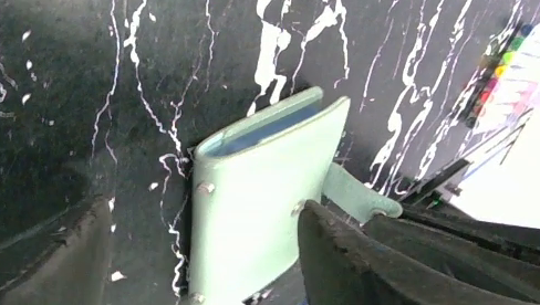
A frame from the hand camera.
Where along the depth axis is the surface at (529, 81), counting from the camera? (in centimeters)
50.5cm
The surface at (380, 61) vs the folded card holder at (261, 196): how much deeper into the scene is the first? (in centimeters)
4.2cm
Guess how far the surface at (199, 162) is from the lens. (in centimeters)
17.8cm
